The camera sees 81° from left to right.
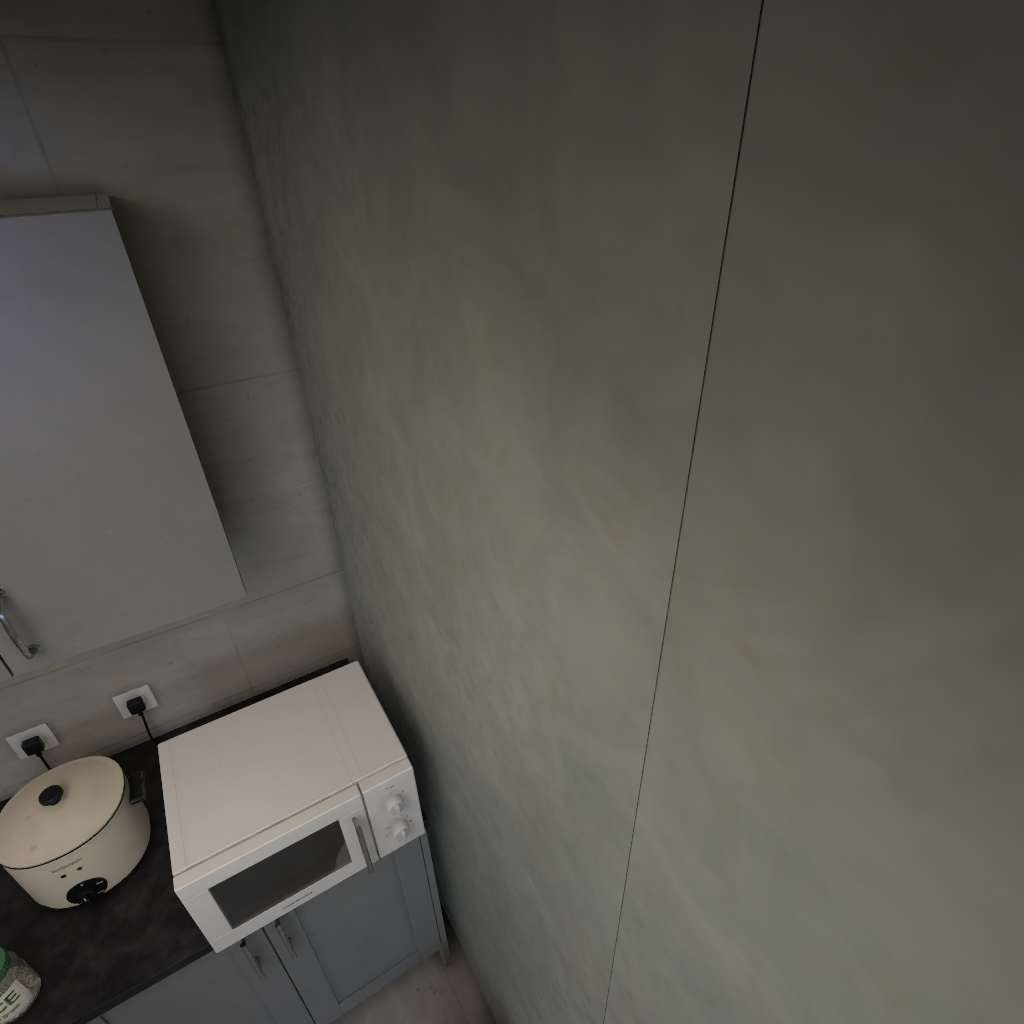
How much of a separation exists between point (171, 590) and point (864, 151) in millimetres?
1233

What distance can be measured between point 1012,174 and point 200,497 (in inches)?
45.43

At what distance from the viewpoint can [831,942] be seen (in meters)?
0.392

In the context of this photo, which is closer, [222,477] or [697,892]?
[697,892]

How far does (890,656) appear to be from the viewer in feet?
0.956

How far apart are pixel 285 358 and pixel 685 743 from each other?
123.9 cm

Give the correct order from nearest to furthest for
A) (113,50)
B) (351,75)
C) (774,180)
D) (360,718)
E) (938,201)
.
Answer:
(938,201)
(774,180)
(351,75)
(113,50)
(360,718)

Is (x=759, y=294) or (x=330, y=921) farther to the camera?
(x=330, y=921)

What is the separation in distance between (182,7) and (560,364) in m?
1.115

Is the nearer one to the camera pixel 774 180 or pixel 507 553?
pixel 774 180

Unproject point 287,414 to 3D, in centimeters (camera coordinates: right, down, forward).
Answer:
(-54.2, -23.5, 142.9)

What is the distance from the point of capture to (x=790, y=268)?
27.5cm

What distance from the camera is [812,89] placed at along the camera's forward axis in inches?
9.60

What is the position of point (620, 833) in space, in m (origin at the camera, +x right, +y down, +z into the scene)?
(0.115, 0.340, 0.625)

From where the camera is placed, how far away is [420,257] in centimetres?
62.1

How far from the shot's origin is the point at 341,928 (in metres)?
1.527

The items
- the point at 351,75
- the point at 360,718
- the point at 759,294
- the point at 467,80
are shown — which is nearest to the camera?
the point at 759,294

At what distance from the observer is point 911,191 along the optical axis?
225 mm

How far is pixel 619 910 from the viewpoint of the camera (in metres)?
0.692

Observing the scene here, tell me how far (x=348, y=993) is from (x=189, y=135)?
7.110 feet

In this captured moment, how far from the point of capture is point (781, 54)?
0.250 metres

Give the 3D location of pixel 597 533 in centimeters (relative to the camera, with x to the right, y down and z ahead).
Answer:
(7.0, 1.8, 48.7)

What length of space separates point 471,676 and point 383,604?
495mm
